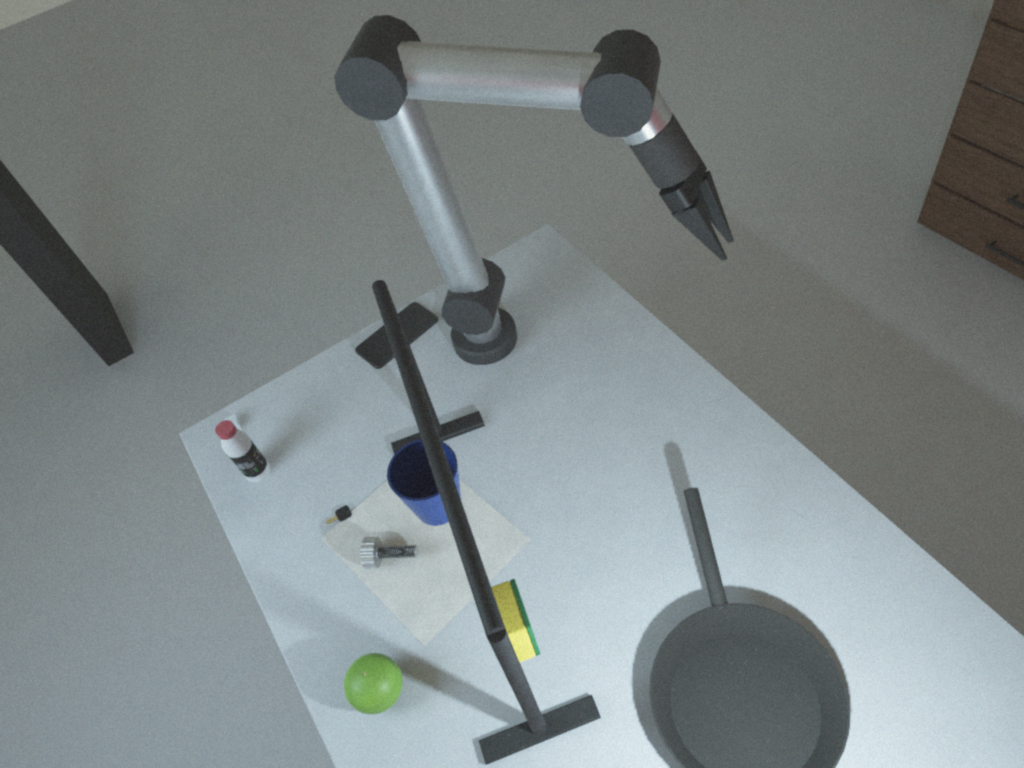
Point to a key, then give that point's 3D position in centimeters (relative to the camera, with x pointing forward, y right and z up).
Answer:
(341,514), at (125.9, -27.5, -21.1)

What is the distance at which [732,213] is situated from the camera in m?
2.571

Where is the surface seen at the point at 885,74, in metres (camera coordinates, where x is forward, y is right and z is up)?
(2.900, 1.388, 1.150)

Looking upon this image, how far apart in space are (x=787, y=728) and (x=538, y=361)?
69.9 centimetres

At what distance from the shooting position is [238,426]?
1.392 m

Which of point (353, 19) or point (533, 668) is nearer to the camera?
point (533, 668)

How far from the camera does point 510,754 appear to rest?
100.5cm

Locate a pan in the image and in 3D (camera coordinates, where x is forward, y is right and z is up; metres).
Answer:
[745, 683], at (1.018, 0.305, -0.391)

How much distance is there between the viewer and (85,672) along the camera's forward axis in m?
1.922

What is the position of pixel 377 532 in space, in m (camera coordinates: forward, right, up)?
(1.233, -0.213, -0.235)

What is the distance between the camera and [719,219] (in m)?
1.134

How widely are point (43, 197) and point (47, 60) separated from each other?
1.219 metres

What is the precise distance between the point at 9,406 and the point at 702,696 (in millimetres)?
2414

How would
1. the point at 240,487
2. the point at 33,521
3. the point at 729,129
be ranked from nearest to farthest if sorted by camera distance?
the point at 240,487
the point at 33,521
the point at 729,129

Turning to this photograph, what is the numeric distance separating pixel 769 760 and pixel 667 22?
123.03 inches

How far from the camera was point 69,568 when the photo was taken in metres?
2.110

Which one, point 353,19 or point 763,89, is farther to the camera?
point 353,19

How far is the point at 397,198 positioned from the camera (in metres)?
2.870

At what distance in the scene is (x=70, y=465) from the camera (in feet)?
7.633
